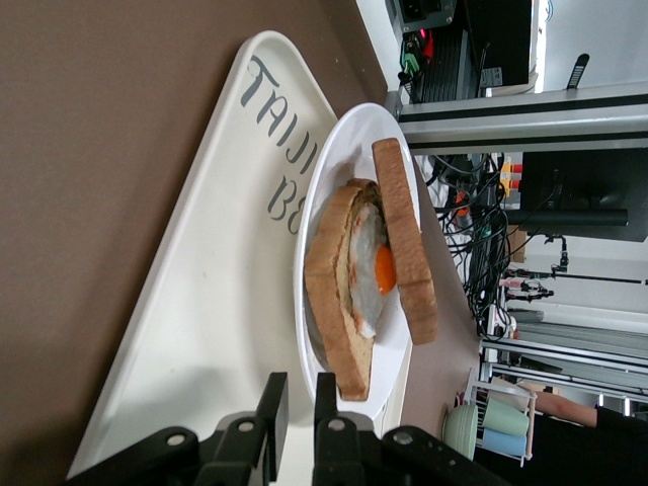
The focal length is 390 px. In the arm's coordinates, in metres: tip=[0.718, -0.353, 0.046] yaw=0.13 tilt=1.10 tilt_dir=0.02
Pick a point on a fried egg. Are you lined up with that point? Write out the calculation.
Fried egg: at (380, 271)
Where the gripper would land, going straight down: (212, 370)
Gap right in the image ≈ 0.111 m
Gap up in the image ≈ 0.027 m
Image right, in the arm's axes = (cos(yaw), sin(yaw)) = (cos(0.13), sin(0.13)) = (0.992, 0.130)
Image up, in the arm's axes = (-sin(yaw), cos(yaw)) = (-0.130, 0.992)
Move = gap right · image right + gap up · image up = 0.111 · (0.992, 0.130) + 0.027 · (-0.130, 0.992) = (0.107, 0.041) m
Goal = tip + move = (0.718, -0.353) + (0.107, 0.041) = (0.825, -0.312) m
Distance to move = √(0.107² + 0.041²) = 0.115 m
Lined up (within 0.02 m)? 0.115 ≥ 0.02, so no
